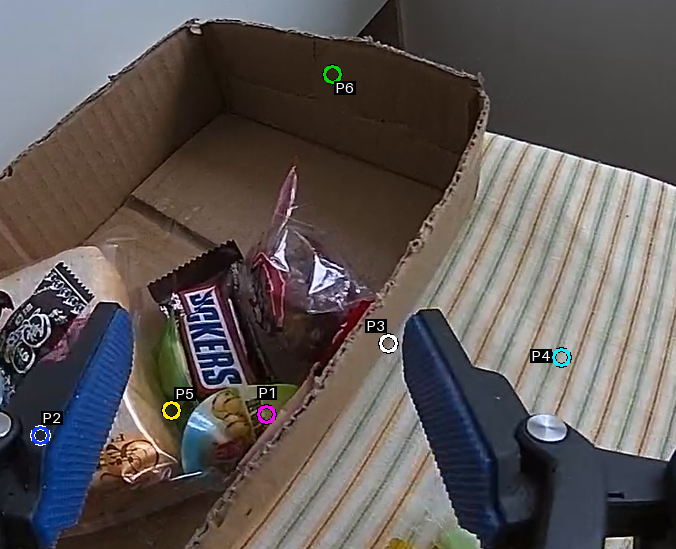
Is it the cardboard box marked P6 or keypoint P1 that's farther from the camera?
cardboard box marked P6
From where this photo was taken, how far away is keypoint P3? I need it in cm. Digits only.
22
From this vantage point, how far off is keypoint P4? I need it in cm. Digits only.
20
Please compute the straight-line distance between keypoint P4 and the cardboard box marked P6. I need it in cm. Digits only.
16
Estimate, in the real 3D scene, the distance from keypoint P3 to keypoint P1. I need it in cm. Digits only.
6
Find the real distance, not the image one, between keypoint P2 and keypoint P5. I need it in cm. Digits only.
12
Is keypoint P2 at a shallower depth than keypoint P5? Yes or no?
yes
